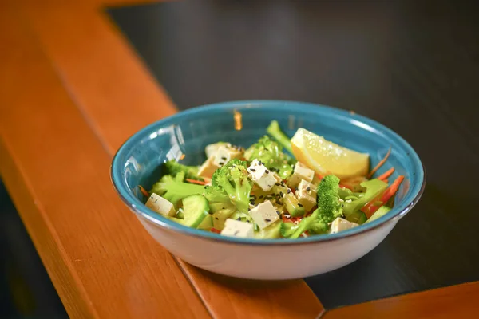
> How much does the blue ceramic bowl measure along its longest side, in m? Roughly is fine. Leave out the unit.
0.20
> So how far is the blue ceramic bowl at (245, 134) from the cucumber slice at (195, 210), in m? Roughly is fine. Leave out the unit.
0.11
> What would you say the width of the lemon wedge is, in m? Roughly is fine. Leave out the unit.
0.02
